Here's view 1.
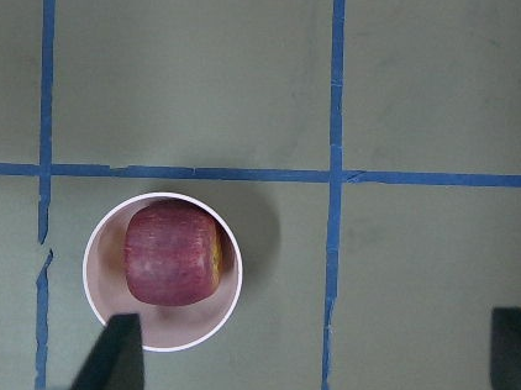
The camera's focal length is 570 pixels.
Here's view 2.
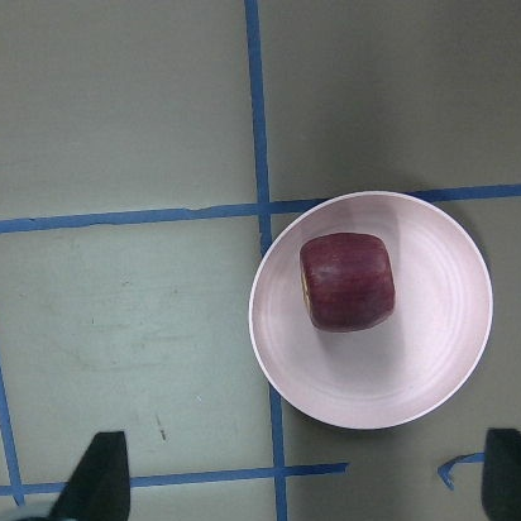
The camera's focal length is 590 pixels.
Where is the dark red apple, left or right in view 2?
right
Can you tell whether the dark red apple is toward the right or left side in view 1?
left
